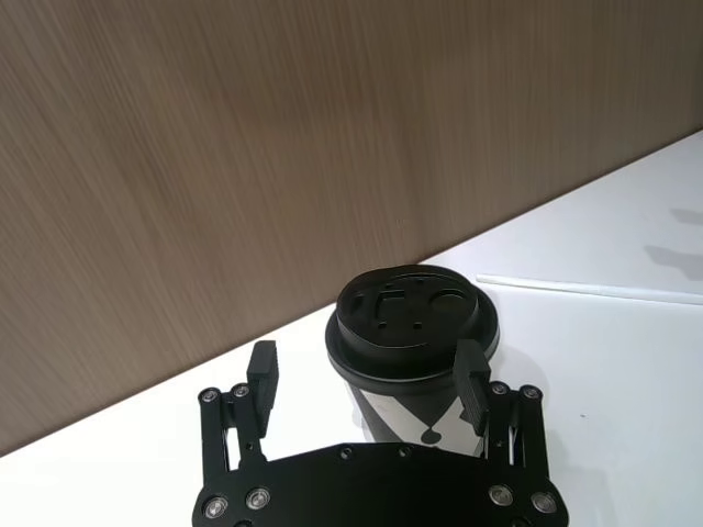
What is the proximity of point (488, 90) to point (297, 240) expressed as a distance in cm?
23.4

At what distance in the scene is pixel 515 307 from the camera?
12.93 inches

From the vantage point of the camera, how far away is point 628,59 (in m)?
0.478

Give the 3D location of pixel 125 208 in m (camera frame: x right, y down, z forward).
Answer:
(-0.163, -0.042, 0.311)

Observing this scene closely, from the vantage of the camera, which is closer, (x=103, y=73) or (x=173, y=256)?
(x=103, y=73)

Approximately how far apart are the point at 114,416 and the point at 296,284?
0.606 ft

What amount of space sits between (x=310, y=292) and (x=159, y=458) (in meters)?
0.183

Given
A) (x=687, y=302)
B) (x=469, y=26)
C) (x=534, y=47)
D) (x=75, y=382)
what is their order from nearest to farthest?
1. (x=687, y=302)
2. (x=75, y=382)
3. (x=469, y=26)
4. (x=534, y=47)

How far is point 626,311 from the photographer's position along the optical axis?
310 mm

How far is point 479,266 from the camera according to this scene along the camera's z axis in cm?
40.1

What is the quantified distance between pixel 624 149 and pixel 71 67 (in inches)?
22.88

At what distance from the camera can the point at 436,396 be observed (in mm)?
185

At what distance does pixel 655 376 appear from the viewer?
0.851 ft

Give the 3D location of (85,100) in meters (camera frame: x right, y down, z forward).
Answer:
(-0.170, -0.106, 0.274)

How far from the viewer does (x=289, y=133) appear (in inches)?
13.53

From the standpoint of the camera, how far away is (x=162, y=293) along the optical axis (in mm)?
349

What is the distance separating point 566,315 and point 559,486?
0.456 feet

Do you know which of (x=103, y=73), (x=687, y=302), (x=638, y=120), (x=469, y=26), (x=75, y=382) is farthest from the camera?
(x=638, y=120)

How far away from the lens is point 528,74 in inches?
16.77

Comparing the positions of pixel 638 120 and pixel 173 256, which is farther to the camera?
pixel 638 120

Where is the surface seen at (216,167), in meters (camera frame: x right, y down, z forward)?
(-0.102, -0.075, 0.329)

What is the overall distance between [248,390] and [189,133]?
22.6cm

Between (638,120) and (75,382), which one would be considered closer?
(75,382)
